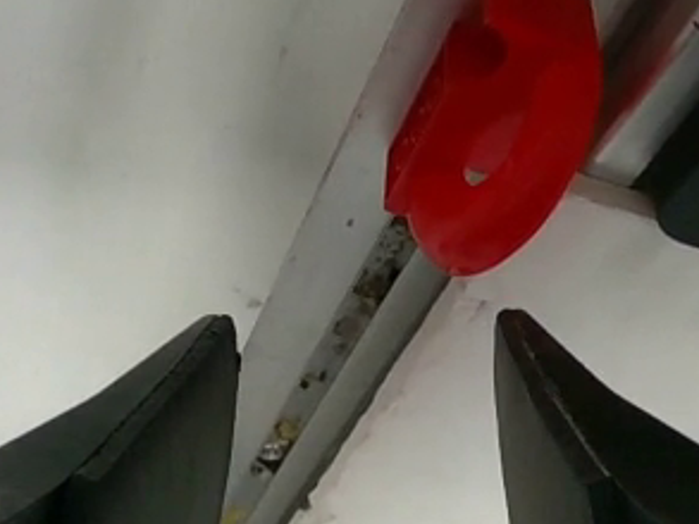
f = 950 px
[request] For this image, determine the depth of the spot at (153,158).
A) 6.6 inches B) 11.2 inches
[reply] A)
[request] For this image, determine the depth of the spot at (673,53).
A) 5.7 inches B) 2.8 inches C) 0.7 inches D) 1.4 inches
[reply] A)
[request] For this image, determine the depth of the spot at (244,186).
A) 12.2 inches B) 39.8 inches C) 22.0 inches D) 6.8 inches
[reply] D)
[request] For this image, determine the depth of the spot at (156,434).
A) 1.1 inches B) 2.1 inches C) 4.0 inches
[reply] C)
[request] For this image, determine the depth of the spot at (366,279).
A) 4.3 inches B) 8.7 inches
[reply] B)
[request] For this image, determine the depth of the spot at (585,294).
A) 0.8 inches B) 3.5 inches C) 1.7 inches D) 7.2 inches
[reply] D)
